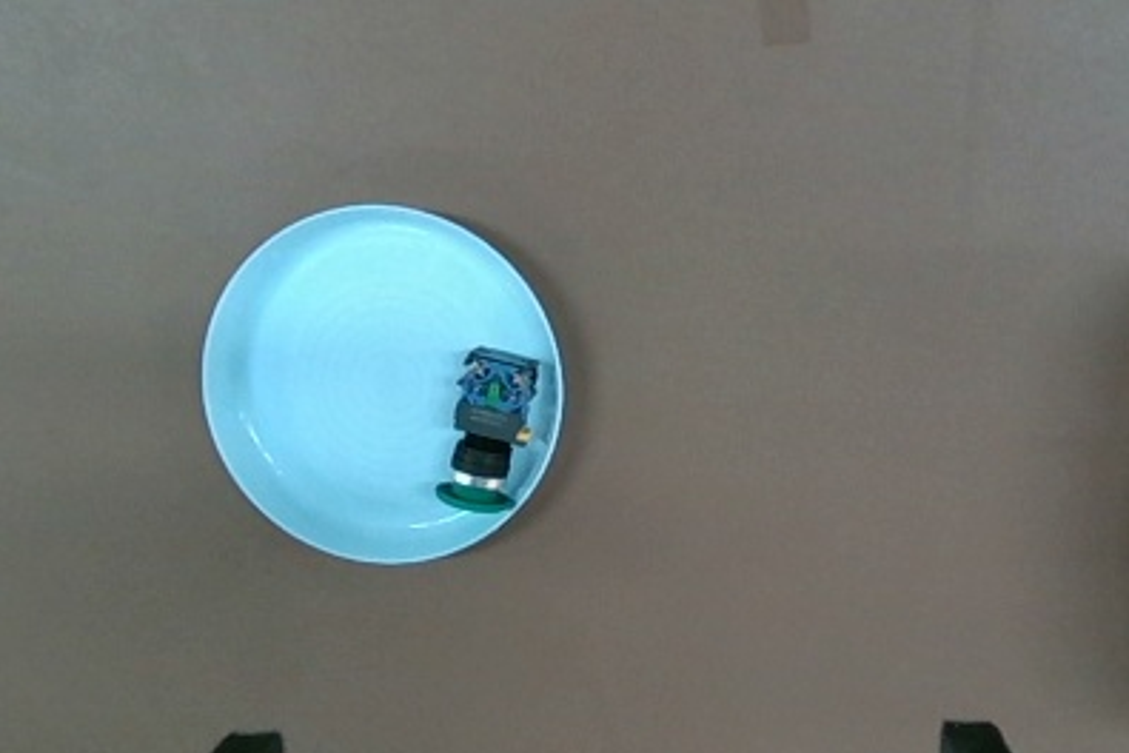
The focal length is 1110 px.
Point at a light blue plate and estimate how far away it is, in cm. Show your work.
Location: (343, 332)
Opposite edges: (382, 206), (382, 560)
Span in pixels = 560 - 206 = 354 px
True span ~ 18.2 cm
Depth = focal length * true span / span in pixels = 1110 * 18.2 / 354 = 57.1 cm
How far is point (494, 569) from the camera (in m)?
0.586
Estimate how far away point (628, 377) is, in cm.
56.8
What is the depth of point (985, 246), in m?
0.550
